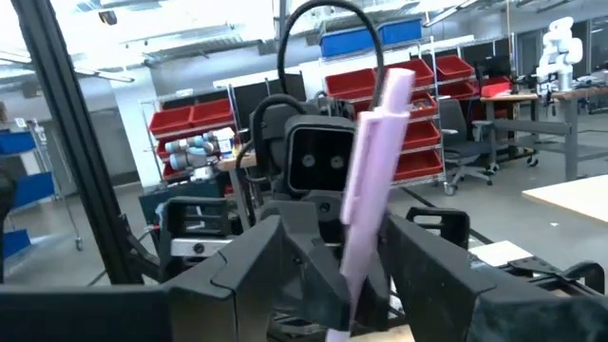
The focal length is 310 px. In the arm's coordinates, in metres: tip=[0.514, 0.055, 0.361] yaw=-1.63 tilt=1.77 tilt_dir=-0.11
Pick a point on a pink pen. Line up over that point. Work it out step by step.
Pink pen: pixel (383, 123)
Going straight down, the gripper lands at: (345, 266)
Error right in the image: about 0.022 m
Error up in the image: about -0.012 m (as if seen from straight overhead; perspective puts the point's pixel above the landing spot)
Image right, in the arm's axes = (cos(yaw), sin(yaw)) = (cos(-1.63), sin(-1.63)) = (-0.059, -0.998)
Image up, in the arm's axes = (-sin(yaw), cos(yaw)) = (0.998, -0.059)
Move = error right * image right + error up * image up = 0.022 * (-0.059, -0.998) + (-0.012) * (0.998, -0.059) = (-0.013, -0.021) m
New position = tip + move = (0.514, 0.055) + (-0.013, -0.021) = (0.501, 0.034) m
Distance to move = sqrt((-0.013)^2 + (-0.021)^2) = 0.025 m
Lined up already (within 0.02 m)? 0.025 >= 0.02, so no
